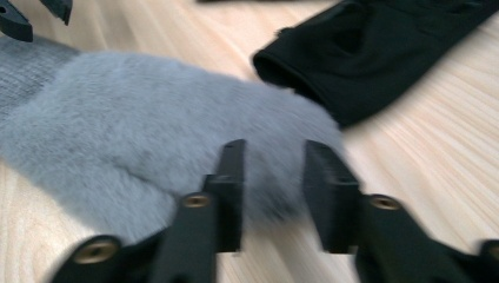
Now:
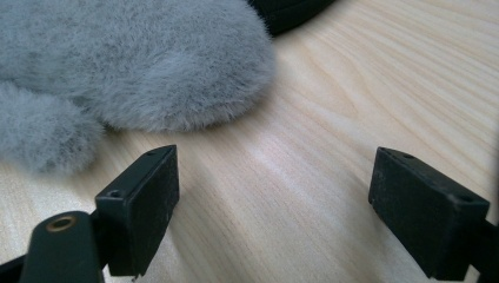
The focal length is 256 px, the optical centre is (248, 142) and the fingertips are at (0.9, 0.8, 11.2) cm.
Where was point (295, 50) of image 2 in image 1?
[363, 144]
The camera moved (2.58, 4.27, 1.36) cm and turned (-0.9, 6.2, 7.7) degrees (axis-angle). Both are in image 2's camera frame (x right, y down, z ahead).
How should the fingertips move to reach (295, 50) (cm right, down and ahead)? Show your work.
Same point in image 1: (363, 144)
Lens distortion: small
Without the rotation = (363, 144) rotated by (0.9, -6.2, -7.7) degrees = (330, 127)
Parallax in y = 127 - 50 = 77 px
Pixels from centre = 127 - 142 = -15 px
Depth = (focal length × move down - pixels from centre × move ahead) / parallax = (256 × 4.27 - (-15) × 1.36) / 77 = (1093.12 - (-20.4)) / 77 = 1113.52 / 77 = 14.5 cm
Right of the camera = (x - centre x) × depth / focal length = (295 - 248) × 14.5 / 256 = 2.7 cm
Down from the camera = (y - centre y) × depth / focal length = (50 - 142) × 14.5 / 256 = -5.2 cm
From the fingertips = (right, down, depth) - fingertips = (2.7, -5.2, 14.5) - (0.9, 0.8, 11.2) = (1.8, -6.0, 3.3) cm
Between the fingers? no
